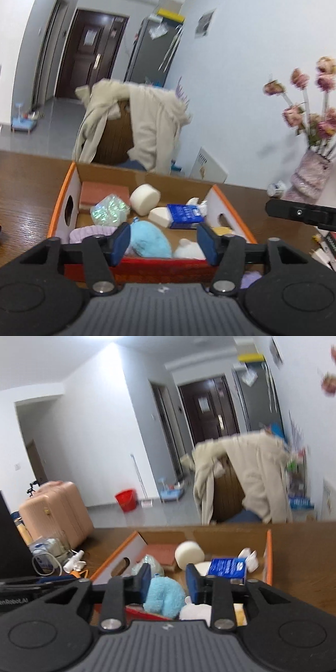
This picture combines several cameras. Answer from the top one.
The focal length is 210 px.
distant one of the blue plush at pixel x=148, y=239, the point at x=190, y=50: The point at x=190, y=50
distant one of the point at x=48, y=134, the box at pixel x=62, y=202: The point at x=48, y=134
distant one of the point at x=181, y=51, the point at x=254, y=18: The point at x=181, y=51
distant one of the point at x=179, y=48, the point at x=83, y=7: The point at x=83, y=7
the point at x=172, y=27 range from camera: 8 ft
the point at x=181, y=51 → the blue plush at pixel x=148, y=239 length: 9 ft
